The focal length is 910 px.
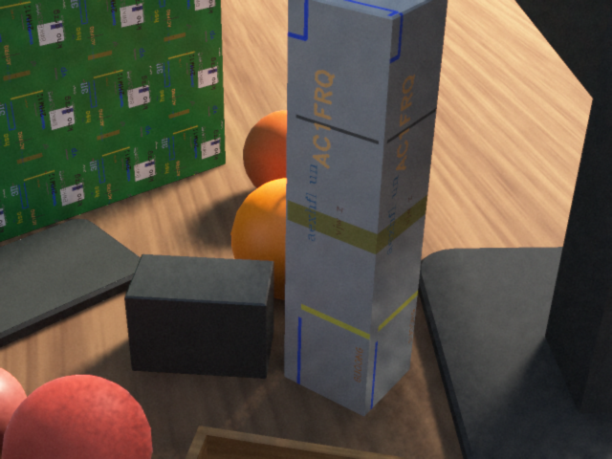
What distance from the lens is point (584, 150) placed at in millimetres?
391

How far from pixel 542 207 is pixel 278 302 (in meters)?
0.20

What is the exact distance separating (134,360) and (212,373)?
0.124ft

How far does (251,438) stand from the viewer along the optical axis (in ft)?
1.21

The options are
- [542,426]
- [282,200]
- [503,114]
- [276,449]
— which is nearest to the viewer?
[276,449]

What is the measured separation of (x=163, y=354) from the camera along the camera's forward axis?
16.84 inches

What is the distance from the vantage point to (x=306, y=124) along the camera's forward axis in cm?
35.7

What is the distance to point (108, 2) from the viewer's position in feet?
1.67

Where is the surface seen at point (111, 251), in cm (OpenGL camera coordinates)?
(-10.9, -1.3, -50.8)

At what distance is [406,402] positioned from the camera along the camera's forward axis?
42.1 cm

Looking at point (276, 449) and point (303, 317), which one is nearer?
point (276, 449)

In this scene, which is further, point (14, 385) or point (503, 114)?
point (503, 114)

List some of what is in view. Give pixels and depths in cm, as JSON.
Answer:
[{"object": "box", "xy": [201, 316], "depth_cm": 41.4}]

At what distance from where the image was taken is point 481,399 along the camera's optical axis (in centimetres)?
40.9

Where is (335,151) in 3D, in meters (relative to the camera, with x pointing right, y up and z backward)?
(0.011, 0.030, -0.354)

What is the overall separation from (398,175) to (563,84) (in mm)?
441

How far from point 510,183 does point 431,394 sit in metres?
0.22

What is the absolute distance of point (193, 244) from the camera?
53.2cm
